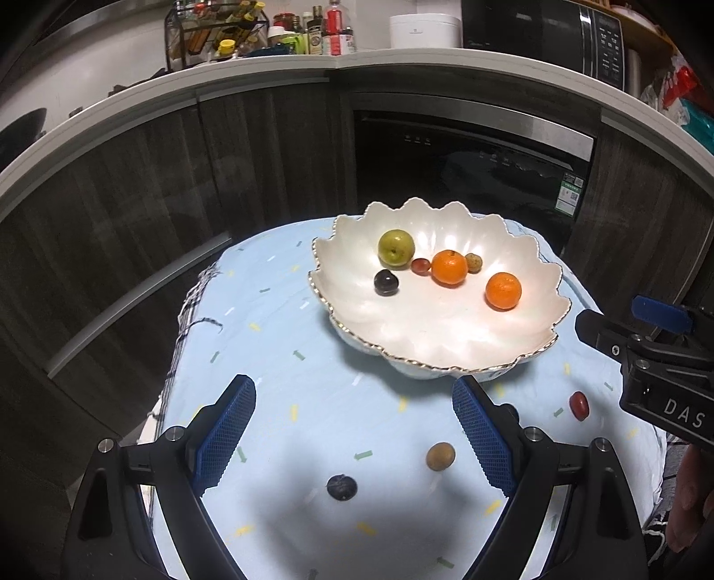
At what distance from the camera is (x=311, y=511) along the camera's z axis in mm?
159

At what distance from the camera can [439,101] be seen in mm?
445

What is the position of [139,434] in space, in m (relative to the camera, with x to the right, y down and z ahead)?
(-0.628, 0.382, 0.548)

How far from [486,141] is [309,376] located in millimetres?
543

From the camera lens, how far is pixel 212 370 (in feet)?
0.826

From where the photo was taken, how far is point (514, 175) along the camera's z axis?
0.442 m

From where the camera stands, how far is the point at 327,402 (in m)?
0.230

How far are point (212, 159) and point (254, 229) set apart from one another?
0.216m

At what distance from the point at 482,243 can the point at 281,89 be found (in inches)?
21.61

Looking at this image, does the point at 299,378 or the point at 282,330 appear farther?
the point at 282,330

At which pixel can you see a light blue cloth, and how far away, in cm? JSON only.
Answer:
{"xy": [286, 339], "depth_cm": 28.3}

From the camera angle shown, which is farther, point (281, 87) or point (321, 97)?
point (321, 97)

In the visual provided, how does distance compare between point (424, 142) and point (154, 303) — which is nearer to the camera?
point (154, 303)

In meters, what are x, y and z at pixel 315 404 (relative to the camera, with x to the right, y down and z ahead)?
(-0.034, 0.089, 0.229)

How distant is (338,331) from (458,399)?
120 millimetres

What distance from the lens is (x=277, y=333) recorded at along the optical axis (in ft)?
0.951

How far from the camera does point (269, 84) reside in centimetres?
44.0

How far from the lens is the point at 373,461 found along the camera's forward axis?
7.47 inches
